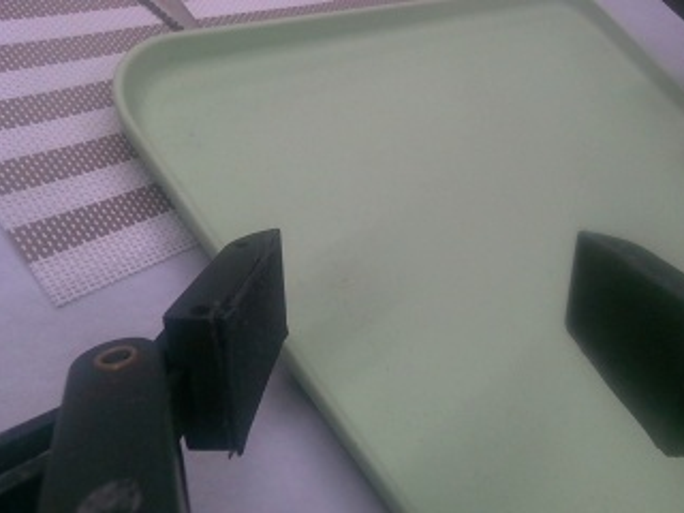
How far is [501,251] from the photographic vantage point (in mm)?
190

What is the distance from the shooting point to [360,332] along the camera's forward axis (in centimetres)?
14.7

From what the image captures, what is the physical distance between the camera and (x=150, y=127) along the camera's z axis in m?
0.16

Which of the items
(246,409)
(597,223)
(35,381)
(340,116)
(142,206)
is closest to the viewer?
(246,409)

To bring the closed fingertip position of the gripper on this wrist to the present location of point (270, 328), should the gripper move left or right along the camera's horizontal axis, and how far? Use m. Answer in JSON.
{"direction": "left", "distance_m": 0.033}

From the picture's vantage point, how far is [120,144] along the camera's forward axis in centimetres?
15.9

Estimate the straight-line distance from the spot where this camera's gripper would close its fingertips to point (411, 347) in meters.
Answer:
0.05

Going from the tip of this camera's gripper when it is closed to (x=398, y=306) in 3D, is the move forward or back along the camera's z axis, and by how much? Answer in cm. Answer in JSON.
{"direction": "forward", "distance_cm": 4.6}

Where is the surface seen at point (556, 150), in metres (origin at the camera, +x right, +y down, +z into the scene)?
(0.118, -0.058, 0.244)

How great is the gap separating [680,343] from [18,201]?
0.16 metres

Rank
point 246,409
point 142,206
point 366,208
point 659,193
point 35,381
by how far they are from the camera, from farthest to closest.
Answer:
point 659,193
point 366,208
point 142,206
point 35,381
point 246,409

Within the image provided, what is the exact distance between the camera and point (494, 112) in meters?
0.24

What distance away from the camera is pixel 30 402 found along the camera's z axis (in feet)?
0.38

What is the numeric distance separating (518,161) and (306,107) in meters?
0.11

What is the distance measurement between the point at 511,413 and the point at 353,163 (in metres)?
0.11

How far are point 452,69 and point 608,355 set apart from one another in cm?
20.2

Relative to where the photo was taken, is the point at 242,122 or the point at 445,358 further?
the point at 242,122

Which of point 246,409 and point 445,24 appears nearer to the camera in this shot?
point 246,409

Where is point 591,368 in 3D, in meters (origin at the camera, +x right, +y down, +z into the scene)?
(0.098, 0.044, 0.175)

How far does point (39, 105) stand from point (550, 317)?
198 millimetres

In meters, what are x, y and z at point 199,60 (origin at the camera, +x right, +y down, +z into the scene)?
(-0.054, -0.075, 0.182)

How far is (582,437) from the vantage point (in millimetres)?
157

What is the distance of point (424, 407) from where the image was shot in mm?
142

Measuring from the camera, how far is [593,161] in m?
0.25

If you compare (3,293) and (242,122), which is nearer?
(3,293)

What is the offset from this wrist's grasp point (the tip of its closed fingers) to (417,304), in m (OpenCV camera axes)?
(0.007, 0.010, 0.050)

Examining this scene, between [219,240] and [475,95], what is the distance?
16.9 centimetres
